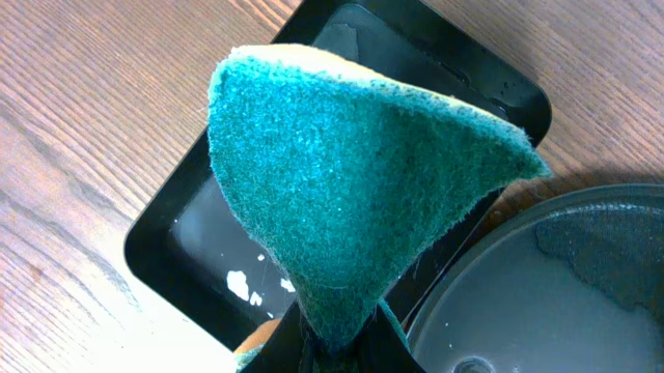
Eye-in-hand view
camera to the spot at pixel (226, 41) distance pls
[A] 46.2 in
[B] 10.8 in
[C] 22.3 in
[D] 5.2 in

[B]

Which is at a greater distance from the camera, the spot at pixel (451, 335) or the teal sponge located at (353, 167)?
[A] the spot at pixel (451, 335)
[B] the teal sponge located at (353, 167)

[A]

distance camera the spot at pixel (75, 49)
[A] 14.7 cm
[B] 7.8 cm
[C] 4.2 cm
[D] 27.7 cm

[D]

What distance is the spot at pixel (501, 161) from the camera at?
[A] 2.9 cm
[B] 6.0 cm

[B]

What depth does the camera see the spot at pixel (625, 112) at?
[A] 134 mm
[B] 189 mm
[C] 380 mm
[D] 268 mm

[D]

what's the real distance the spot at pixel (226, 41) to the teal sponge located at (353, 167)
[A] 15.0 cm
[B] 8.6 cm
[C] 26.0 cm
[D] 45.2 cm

[C]

